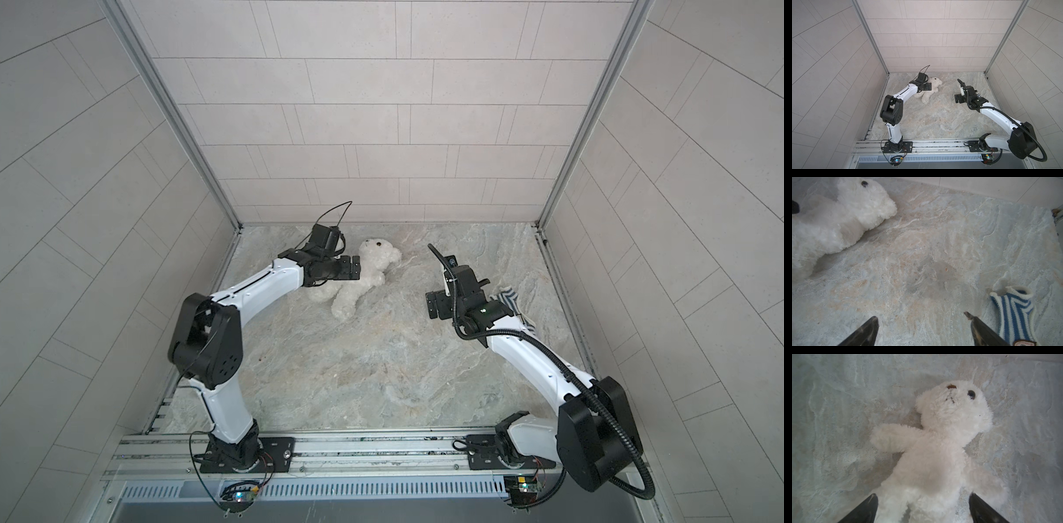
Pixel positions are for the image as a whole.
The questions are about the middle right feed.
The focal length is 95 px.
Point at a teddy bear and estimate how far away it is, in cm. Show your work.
Position in the image: (836, 220)
Endpoints: (812, 196), (847, 247)
Size in the image = sqrt((847 - 812)^2 + (247 - 196)^2) = 62 px
True size: about 14.2 cm
Distance from the camera = focal length * true size / size in the image = 95 * 14.2 / 62 = 21.8 cm
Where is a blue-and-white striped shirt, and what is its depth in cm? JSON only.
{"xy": [1014, 313], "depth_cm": 21.9}
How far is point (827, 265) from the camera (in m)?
0.260
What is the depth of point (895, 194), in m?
0.348
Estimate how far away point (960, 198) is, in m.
0.348
